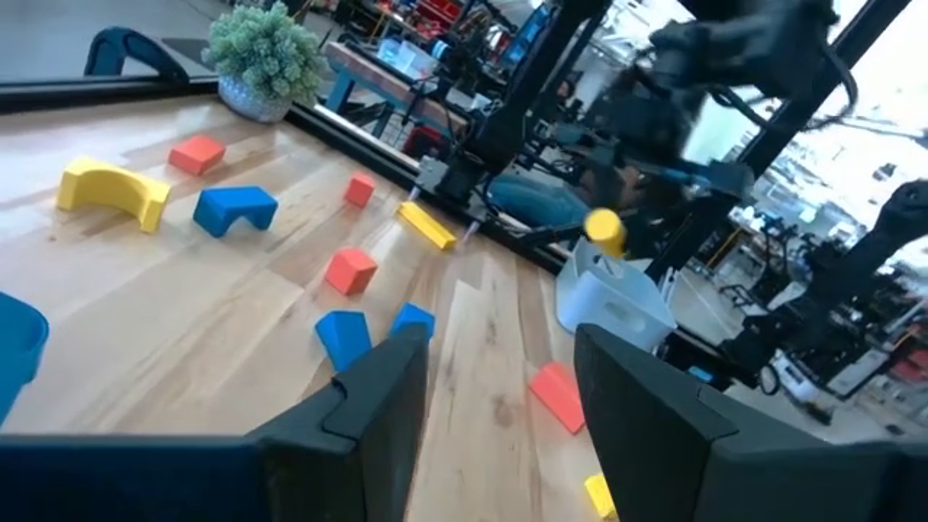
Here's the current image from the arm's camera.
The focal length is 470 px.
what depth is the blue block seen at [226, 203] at About 15.2 inches from the camera.
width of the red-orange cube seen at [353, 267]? Just about 1.5 inches.
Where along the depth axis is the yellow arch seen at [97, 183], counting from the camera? It's about 13.4 inches away.
